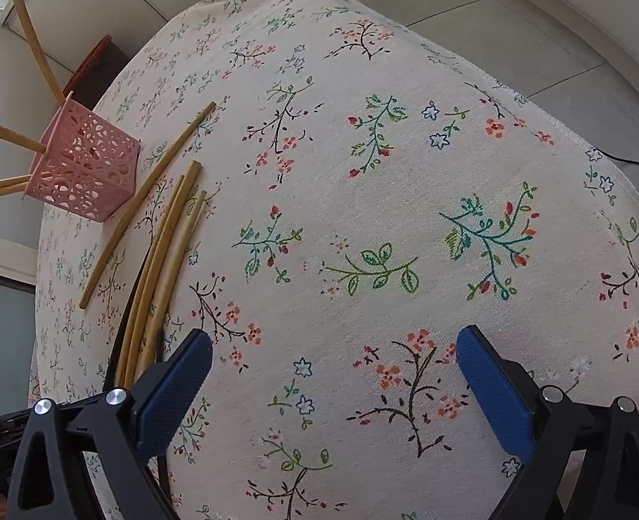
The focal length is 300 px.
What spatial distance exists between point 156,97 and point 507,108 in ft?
1.119

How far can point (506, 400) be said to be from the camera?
0.230 feet

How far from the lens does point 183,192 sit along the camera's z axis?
7.57 inches

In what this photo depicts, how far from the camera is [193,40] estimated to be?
0.927 feet

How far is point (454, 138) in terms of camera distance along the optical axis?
0.420 feet

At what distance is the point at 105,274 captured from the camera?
0.230m

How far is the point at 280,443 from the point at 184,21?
0.494 m

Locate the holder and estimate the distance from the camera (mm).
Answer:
[85, 167], 187 mm

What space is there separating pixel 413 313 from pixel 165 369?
96mm

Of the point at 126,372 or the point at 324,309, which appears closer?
the point at 324,309

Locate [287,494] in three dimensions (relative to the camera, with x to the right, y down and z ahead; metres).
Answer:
(-0.018, 0.120, 0.122)

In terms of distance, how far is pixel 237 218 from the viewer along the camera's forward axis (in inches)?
6.75

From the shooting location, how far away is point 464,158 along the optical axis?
0.124m

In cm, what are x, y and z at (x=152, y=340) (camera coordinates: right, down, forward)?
(-11.2, 5.4, 17.8)

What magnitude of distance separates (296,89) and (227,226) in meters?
0.100

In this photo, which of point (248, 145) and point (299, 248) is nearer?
point (299, 248)

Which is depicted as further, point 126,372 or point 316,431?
point 126,372

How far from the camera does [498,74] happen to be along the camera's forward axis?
0.375 metres
